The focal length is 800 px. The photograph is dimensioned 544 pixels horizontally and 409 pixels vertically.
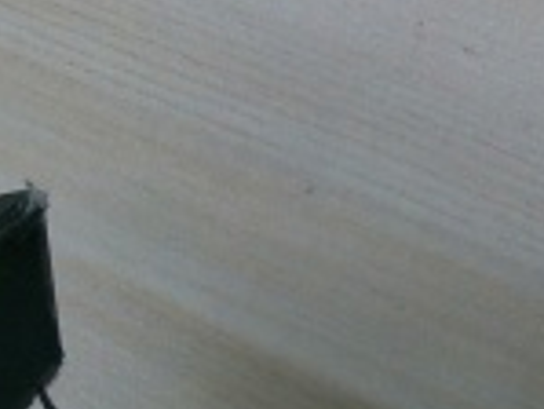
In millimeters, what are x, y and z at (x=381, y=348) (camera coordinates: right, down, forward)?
(18, 23, 130)

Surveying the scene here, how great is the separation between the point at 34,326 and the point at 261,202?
5.8cm

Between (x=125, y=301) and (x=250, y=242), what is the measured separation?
23 millimetres

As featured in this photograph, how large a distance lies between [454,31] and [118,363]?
0.272 feet

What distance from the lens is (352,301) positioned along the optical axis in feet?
0.434

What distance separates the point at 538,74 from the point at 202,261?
0.068m

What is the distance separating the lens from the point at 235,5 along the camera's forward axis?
5.91 inches

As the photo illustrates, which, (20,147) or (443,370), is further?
(20,147)

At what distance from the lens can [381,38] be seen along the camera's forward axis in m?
0.144

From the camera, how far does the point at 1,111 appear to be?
0.493 feet

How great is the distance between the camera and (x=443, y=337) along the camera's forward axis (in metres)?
0.129

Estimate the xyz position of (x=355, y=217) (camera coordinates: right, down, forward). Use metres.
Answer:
(0.015, 0.002, 0.136)

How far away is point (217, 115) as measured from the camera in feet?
0.475

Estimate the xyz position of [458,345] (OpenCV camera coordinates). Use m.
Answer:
(0.031, 0.023, 0.128)

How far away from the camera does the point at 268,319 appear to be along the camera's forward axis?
0.438 ft

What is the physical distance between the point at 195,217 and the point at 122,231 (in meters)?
0.013

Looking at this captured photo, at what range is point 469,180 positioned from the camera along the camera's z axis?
0.135 m

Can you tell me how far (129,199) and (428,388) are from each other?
60 millimetres

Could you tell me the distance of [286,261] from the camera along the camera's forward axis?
136 mm
